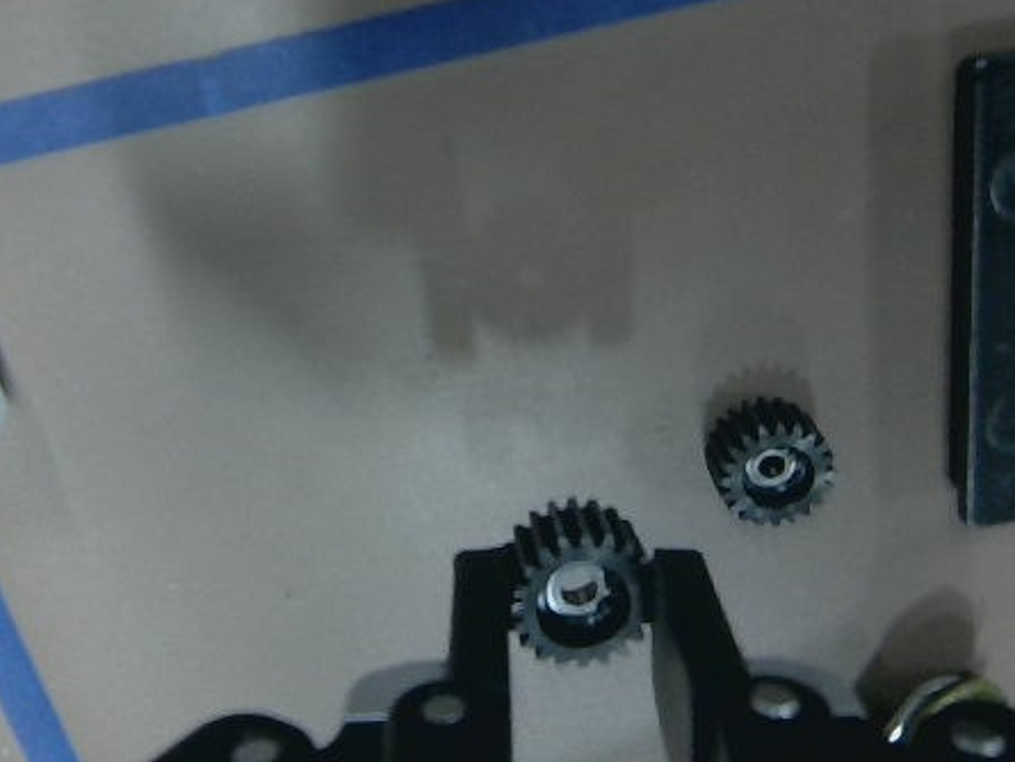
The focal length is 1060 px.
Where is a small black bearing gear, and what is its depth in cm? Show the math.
Location: (772, 466)
Endpoints: (734, 408), (804, 515)
Apparent span = sqrt((804 - 734)^2 + (515 - 408)^2) = 128 px
Actual span: about 2.3 cm
Distance = focal length * actual span / apparent span = 1060 * 2.3 / 128 = 19.0 cm
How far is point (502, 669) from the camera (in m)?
0.119
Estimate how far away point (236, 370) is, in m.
0.188
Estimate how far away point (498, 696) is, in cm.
11.4
